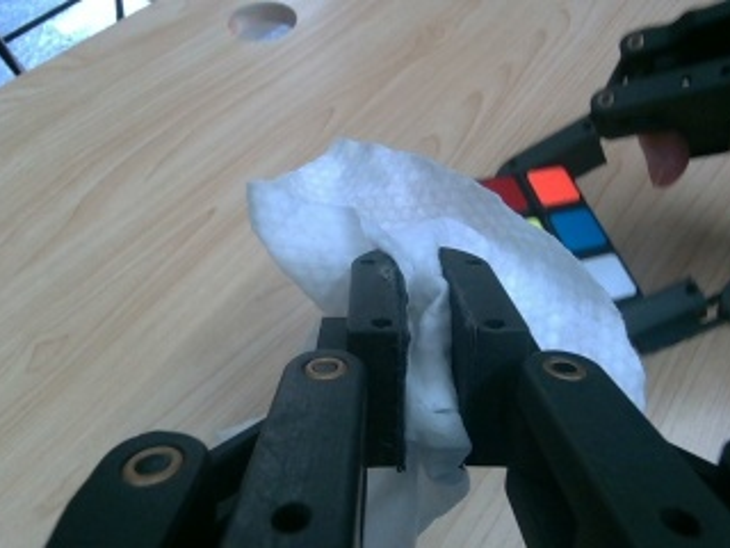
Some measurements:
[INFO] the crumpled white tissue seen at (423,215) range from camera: 11.2cm
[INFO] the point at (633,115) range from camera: 16.3cm
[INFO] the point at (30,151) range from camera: 28.8cm
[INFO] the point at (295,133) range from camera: 29.1cm
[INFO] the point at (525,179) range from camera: 17.1cm
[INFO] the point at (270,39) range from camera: 34.1cm
